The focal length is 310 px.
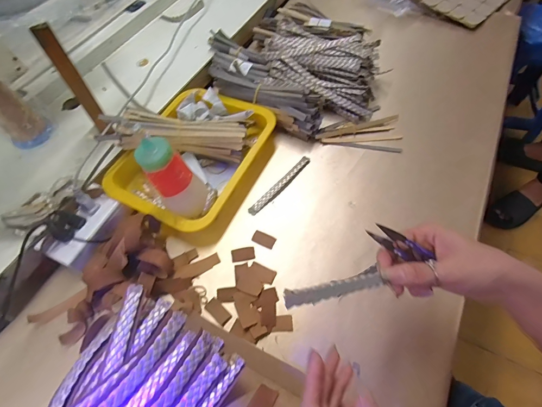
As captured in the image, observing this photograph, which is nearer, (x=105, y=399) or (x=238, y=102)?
(x=105, y=399)

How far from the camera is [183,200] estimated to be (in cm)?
45.2

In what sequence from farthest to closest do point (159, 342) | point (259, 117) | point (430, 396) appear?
point (259, 117) > point (430, 396) > point (159, 342)

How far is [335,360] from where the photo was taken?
267mm

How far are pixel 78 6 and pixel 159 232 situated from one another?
0.605m

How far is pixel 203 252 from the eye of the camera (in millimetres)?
452

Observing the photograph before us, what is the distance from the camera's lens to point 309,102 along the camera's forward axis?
50.7 cm

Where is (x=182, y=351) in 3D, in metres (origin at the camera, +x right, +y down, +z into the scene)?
(-0.077, 0.129, 0.272)

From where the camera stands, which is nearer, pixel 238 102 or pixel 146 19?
pixel 238 102

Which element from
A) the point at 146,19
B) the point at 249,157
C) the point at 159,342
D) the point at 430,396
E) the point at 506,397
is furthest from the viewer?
the point at 506,397

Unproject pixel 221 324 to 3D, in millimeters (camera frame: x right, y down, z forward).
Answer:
(-63, 154, 400)

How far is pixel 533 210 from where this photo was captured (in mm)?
1183

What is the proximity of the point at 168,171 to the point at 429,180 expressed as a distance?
42.6 centimetres

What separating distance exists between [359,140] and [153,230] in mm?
368

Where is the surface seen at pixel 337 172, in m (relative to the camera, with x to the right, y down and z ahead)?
(0.111, -0.051, 0.516)

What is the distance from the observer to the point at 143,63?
638mm

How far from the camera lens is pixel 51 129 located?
0.539 meters

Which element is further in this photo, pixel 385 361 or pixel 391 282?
pixel 385 361

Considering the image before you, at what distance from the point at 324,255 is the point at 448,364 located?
0.191 metres

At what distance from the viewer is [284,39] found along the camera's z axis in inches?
21.58

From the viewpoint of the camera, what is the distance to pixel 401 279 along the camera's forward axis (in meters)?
0.281

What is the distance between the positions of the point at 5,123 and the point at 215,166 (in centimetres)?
33.5

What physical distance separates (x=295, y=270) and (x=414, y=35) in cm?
61.7
